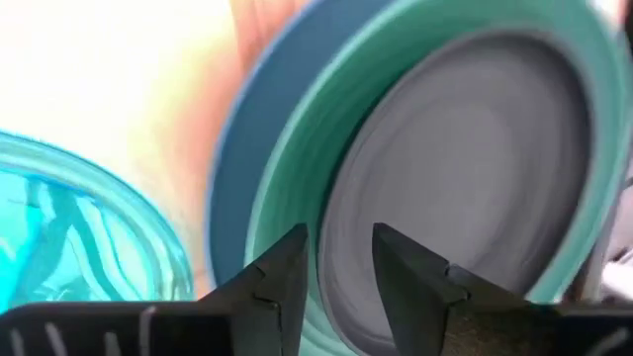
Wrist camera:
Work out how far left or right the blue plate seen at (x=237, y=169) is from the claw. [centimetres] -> Left by 4 cm.
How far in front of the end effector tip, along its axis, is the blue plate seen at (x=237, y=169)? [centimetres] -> Approximately 3 cm.
